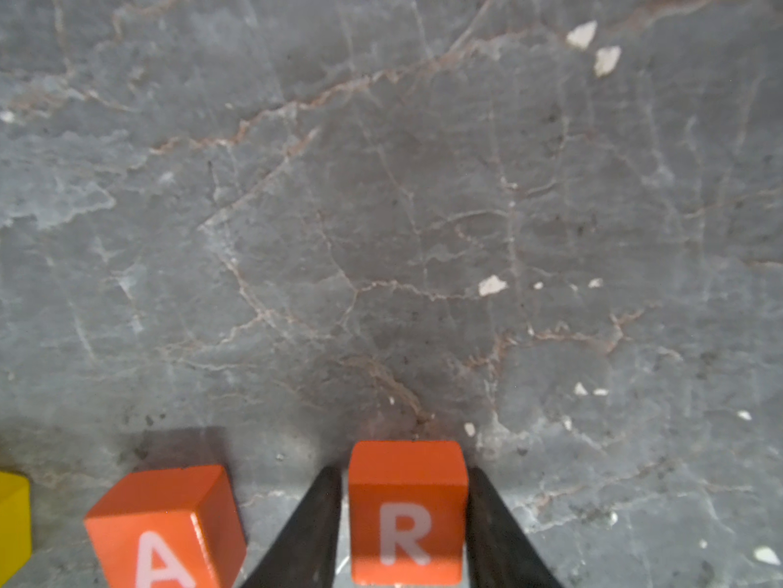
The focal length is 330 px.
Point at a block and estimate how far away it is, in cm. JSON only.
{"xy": [408, 478], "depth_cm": 8.0}
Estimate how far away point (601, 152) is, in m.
0.075
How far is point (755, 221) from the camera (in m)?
0.079
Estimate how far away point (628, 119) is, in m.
0.073
